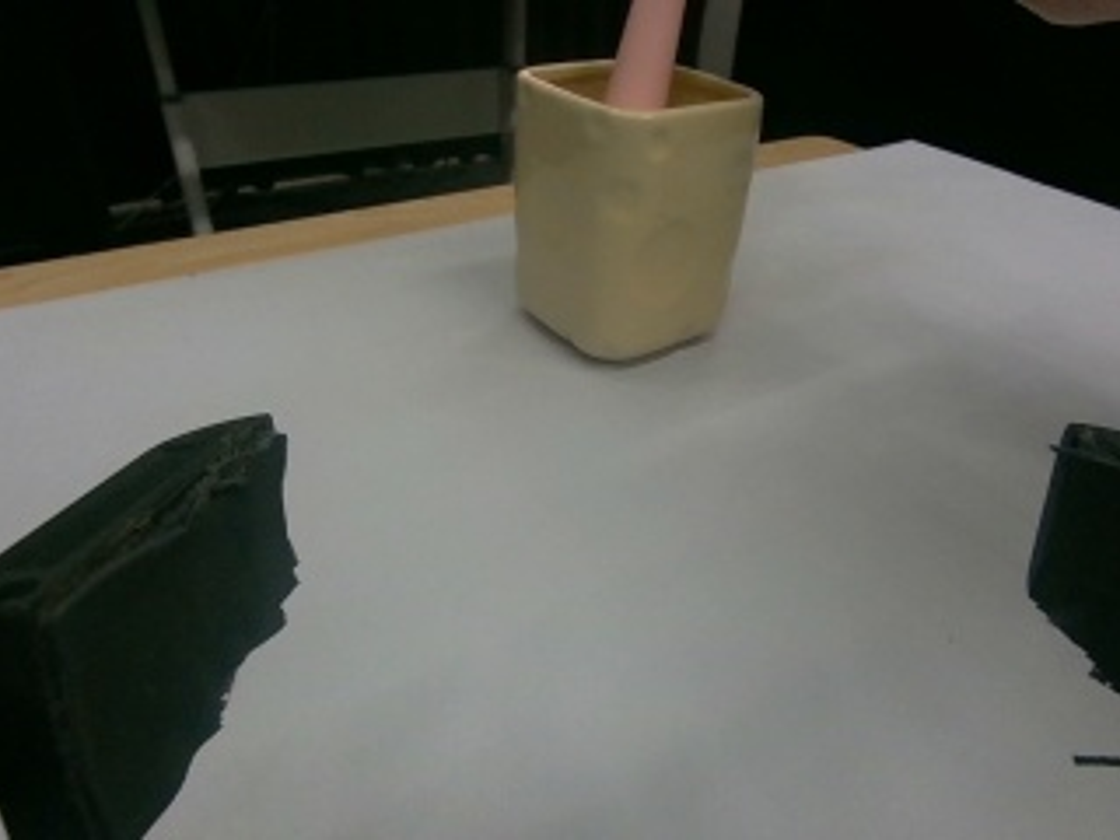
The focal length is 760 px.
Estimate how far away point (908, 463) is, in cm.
29.8
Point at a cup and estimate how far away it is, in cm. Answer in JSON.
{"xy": [631, 176], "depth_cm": 28.7}
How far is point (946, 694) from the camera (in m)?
0.214
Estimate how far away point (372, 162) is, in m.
1.771
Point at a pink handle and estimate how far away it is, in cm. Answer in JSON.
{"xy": [642, 47], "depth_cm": 30.1}
